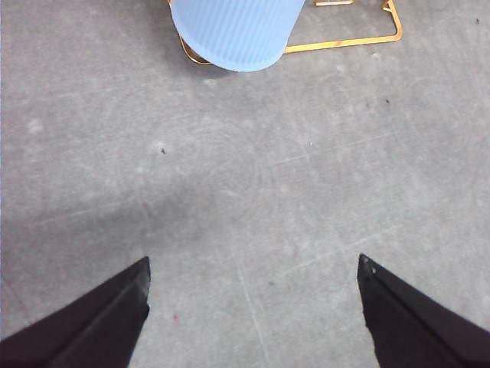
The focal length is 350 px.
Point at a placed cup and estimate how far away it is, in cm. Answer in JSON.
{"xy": [233, 30], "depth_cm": 21.0}
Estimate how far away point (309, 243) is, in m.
0.27
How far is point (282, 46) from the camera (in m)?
0.24
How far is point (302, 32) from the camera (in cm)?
32.2
